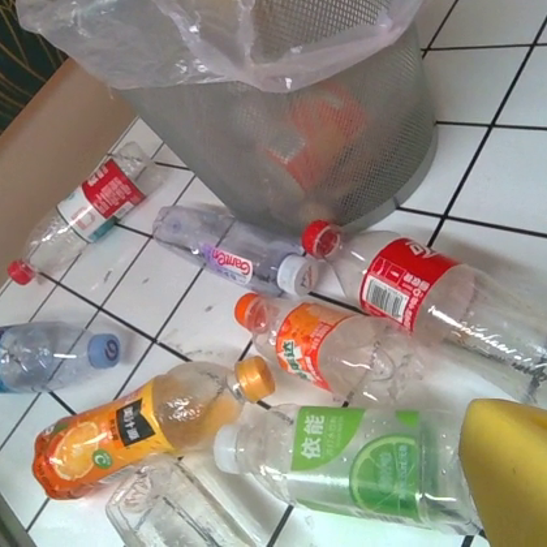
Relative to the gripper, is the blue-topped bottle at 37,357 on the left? yes
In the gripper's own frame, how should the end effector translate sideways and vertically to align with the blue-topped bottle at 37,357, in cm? 16.1 left; 24.6 down
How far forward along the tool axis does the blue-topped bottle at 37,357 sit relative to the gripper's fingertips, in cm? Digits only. 31.9
